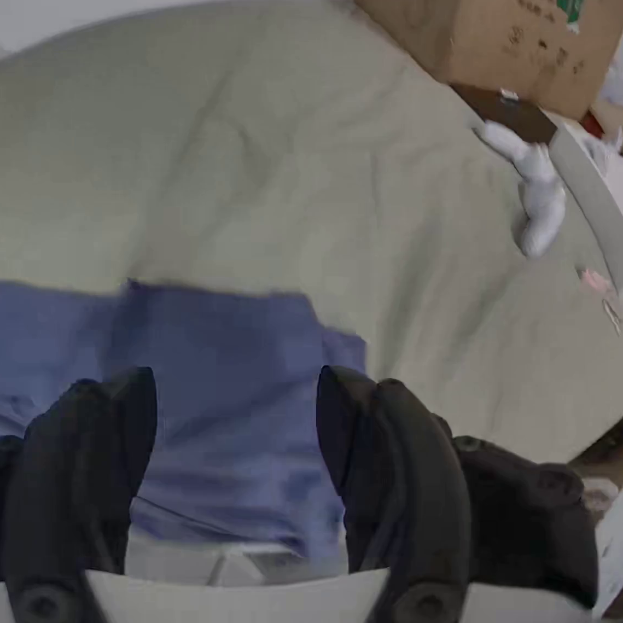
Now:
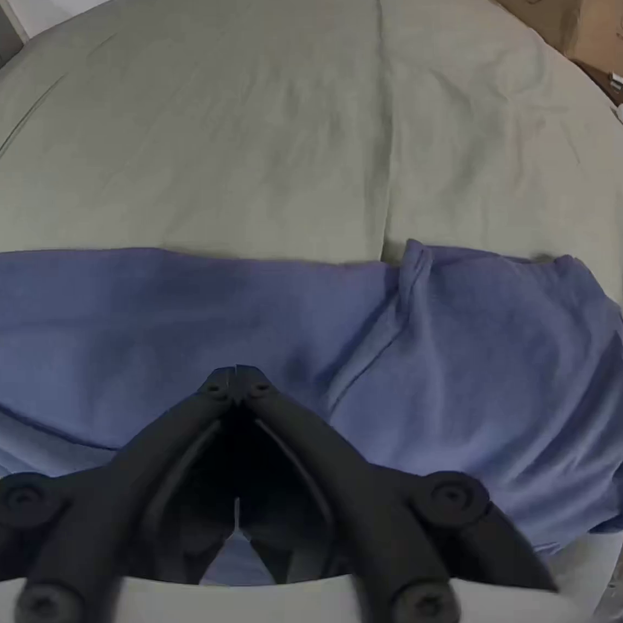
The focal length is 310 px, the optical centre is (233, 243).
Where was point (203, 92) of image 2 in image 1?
[64, 158]
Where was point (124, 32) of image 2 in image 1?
[35, 86]
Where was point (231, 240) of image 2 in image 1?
[49, 271]
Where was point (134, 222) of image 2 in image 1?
[4, 258]
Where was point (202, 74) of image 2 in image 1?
[68, 140]
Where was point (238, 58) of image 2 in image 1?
[97, 124]
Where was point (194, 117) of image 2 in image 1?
[52, 180]
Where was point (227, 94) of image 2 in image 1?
[77, 160]
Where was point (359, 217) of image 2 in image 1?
[122, 256]
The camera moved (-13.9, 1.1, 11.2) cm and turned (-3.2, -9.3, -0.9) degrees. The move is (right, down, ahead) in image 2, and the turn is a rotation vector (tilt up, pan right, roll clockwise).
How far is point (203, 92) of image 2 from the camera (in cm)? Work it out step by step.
Match in image 1: (64, 158)
Lens distortion: too large to triangulate
Depth ≈ 29.5 cm
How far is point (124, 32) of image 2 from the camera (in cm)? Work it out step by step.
Match in image 1: (35, 86)
Lens distortion: too large to triangulate
Depth ≈ 48.4 cm
